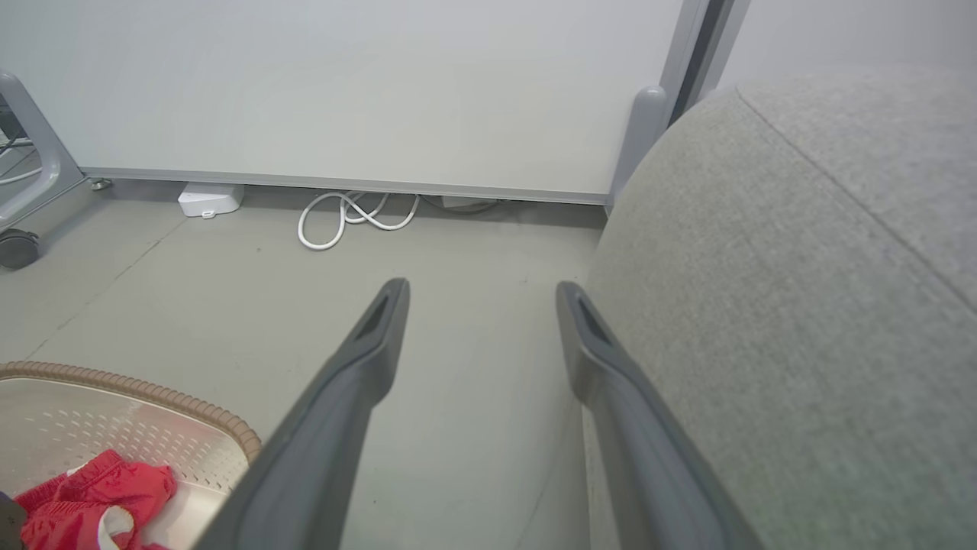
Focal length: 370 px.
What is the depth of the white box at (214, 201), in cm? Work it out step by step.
True span: about 10.4 cm
Endpoints: (178, 200), (240, 202)
Apparent span = sqrt((240 - 178)^2 + (202 - 200)^2) = 62 px
Distance from the camera = focal length * true span / apparent span = 370 * 10.4 / 62 = 62.1 cm
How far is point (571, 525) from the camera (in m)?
0.333
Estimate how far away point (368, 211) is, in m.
0.672
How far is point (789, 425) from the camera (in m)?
0.095
